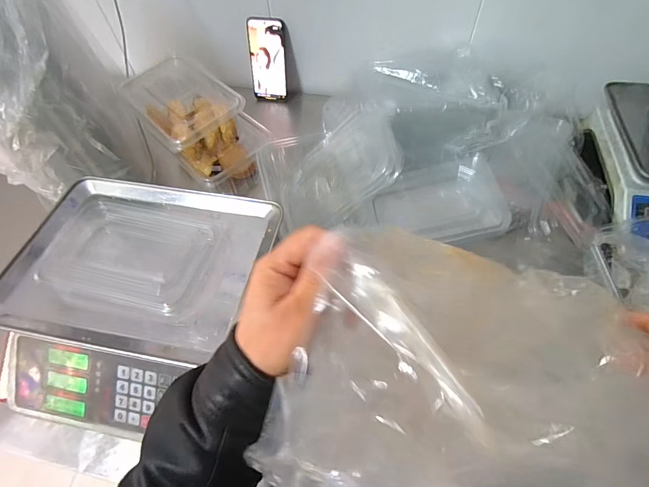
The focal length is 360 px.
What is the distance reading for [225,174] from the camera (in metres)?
0.628

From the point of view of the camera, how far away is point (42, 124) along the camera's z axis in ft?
1.667

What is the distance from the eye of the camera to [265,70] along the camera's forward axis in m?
0.792

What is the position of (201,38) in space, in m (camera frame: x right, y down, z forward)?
(-0.277, -0.464, 0.810)

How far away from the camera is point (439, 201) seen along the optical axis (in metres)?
0.612

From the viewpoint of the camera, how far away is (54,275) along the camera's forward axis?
464mm

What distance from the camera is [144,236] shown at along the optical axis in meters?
0.501

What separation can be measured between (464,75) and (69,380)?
0.753 meters

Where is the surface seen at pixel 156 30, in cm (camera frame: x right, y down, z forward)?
(-37.5, -47.5, 80.0)

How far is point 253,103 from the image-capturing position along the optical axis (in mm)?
844

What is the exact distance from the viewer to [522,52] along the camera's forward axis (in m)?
0.715

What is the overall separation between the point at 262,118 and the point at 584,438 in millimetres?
841

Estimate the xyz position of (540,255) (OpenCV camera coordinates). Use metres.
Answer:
(0.348, 0.019, 0.573)

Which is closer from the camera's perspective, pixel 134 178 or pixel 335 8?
pixel 134 178

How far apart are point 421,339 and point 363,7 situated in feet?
2.626

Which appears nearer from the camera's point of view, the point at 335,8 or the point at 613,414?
the point at 613,414

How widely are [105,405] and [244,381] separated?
335 mm

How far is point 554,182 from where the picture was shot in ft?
1.886

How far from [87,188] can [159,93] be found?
214 mm

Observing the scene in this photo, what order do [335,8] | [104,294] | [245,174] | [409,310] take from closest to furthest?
[409,310], [104,294], [245,174], [335,8]

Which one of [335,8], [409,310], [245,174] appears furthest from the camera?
[335,8]

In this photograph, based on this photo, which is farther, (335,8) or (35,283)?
(335,8)

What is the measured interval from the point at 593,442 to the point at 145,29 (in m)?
1.006
